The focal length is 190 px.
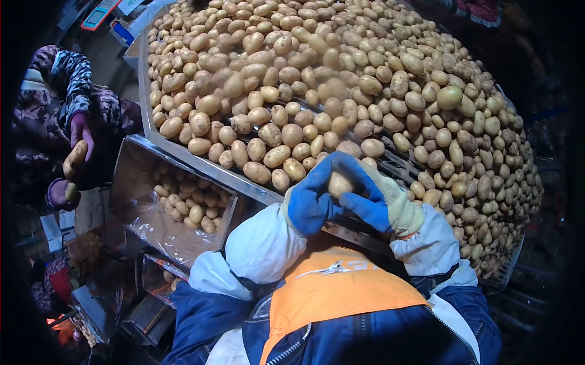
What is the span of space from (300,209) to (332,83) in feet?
1.044

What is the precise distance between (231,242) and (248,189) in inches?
4.81

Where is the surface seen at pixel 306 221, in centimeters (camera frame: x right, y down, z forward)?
(2.1, 6.6, 28.8)

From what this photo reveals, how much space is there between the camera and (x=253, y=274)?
258 millimetres

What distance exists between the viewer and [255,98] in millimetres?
383

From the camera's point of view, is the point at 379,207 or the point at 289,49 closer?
the point at 379,207

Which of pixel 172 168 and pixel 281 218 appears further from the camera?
pixel 172 168

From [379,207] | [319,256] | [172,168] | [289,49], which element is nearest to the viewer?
[379,207]

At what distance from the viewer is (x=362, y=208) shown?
0.266 meters

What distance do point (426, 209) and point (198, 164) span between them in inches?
17.99

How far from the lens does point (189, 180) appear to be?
0.586 meters

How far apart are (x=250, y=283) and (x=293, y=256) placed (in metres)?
0.087

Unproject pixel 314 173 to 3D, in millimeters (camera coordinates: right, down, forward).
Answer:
(34, -8, 296)

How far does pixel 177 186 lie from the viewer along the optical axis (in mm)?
594

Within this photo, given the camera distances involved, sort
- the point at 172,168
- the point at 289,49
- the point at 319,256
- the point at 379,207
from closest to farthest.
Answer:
1. the point at 379,207
2. the point at 319,256
3. the point at 289,49
4. the point at 172,168

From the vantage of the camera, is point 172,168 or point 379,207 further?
point 172,168

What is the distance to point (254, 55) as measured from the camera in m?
0.372

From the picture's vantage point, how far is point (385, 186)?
25.2cm

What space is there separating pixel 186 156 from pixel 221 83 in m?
0.192

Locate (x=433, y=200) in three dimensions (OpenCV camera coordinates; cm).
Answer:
(34.7, 5.3, 36.4)

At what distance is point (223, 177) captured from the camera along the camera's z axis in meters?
0.370

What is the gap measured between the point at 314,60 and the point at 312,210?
374 millimetres

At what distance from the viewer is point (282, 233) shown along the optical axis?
26.6 cm
